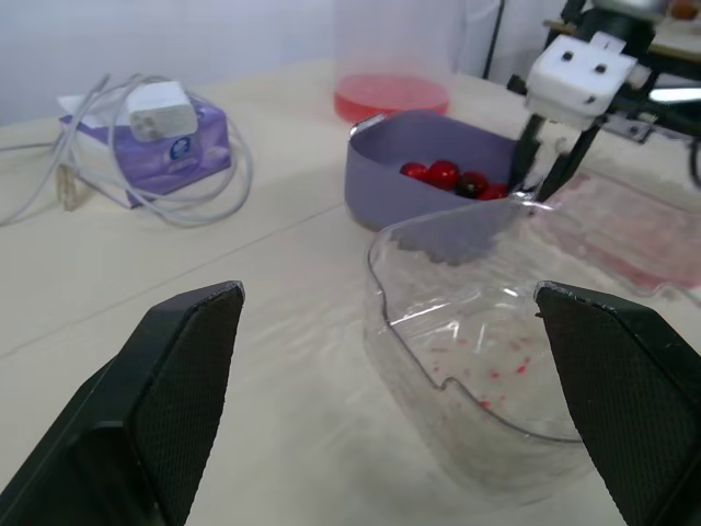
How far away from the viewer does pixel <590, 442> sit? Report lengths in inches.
It's about 3.1 inches away.
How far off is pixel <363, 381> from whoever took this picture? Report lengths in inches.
About 10.0 inches from the camera.
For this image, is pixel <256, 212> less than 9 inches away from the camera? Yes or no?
No
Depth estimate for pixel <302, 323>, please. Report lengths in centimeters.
28.8 centimeters from the camera.
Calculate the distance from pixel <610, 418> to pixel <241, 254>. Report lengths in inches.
11.9 inches or so.
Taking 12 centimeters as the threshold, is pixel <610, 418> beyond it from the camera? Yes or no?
No
